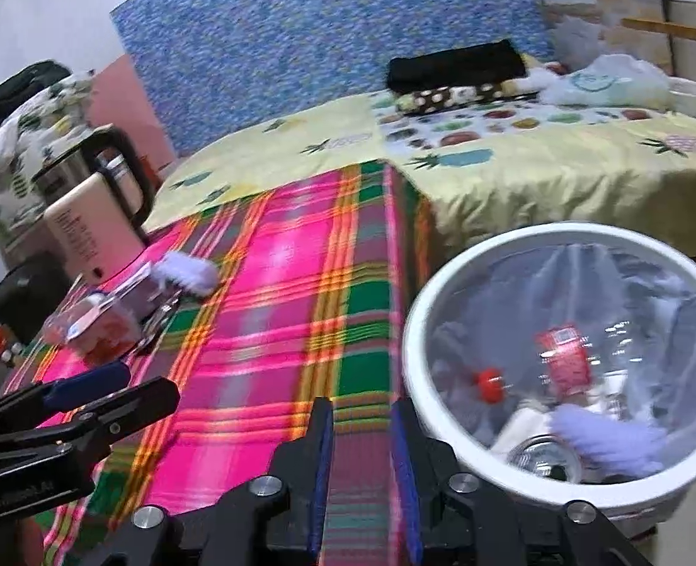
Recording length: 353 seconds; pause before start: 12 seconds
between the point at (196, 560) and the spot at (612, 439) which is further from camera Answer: The spot at (612, 439)
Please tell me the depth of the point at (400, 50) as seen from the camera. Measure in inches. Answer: 49.7 inches
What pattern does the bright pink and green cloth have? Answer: Plaid
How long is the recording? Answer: The recording is 353 seconds long.
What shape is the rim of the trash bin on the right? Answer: Round, like a ring
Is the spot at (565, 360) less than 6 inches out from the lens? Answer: No
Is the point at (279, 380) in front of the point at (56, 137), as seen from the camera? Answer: Yes
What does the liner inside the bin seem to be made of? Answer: Thin, see-through plastic
